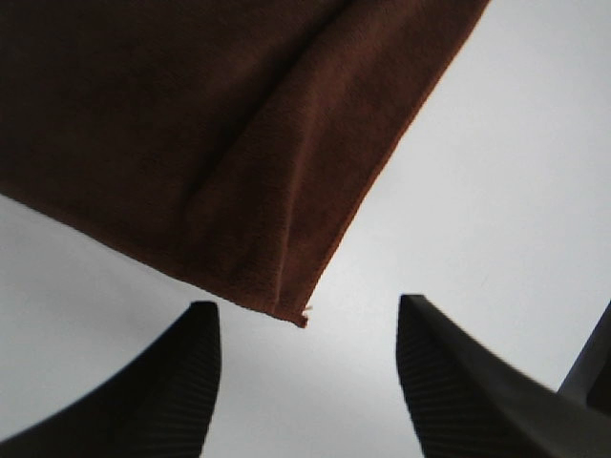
- fingertip distance (the darker cloth at [213, 137]) (cm): 9.3
